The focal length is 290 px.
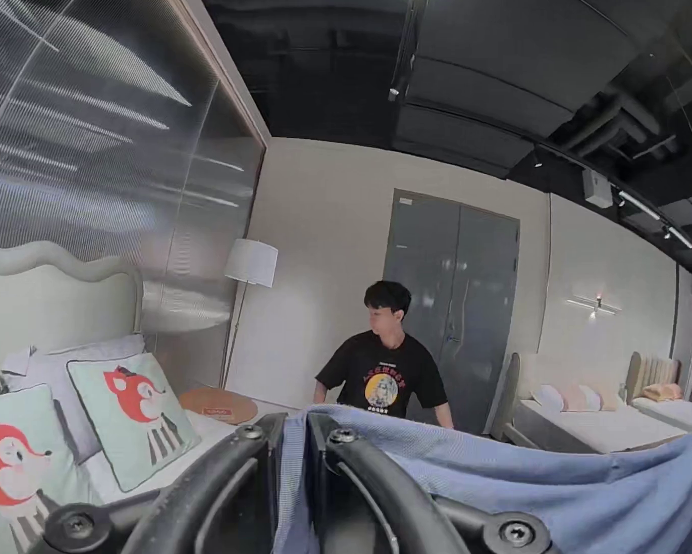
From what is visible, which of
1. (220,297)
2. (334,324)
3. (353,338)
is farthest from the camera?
(334,324)

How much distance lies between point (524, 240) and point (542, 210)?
48.2cm

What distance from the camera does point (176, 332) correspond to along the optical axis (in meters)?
1.625

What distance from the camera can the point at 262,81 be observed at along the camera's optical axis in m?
2.935

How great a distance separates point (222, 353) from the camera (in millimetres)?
2375

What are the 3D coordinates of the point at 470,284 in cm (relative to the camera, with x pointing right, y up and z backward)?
(125.9, -5.6, -274.3)

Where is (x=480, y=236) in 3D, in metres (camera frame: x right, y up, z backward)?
(1.395, 0.426, -2.782)

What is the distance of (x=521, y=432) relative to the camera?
6.982 feet

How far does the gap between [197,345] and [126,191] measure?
51.59 inches

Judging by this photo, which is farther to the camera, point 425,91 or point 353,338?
point 425,91

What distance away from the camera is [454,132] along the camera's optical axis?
7.663ft

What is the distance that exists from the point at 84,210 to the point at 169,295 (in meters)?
0.832

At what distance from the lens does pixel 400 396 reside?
130.7 centimetres

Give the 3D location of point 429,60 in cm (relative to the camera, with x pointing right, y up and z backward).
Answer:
(61.0, 144.6, -154.8)

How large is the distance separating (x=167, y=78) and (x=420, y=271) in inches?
100.01

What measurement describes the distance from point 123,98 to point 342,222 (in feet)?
7.051

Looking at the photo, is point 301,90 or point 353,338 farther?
point 301,90

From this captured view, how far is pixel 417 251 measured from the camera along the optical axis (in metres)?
2.765

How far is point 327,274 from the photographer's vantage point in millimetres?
2714

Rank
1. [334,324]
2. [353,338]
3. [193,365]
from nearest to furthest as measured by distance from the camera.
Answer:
1. [353,338]
2. [193,365]
3. [334,324]

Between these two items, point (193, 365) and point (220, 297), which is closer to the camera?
point (193, 365)

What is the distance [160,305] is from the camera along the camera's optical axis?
1.418m

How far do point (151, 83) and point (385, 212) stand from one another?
88.79 inches
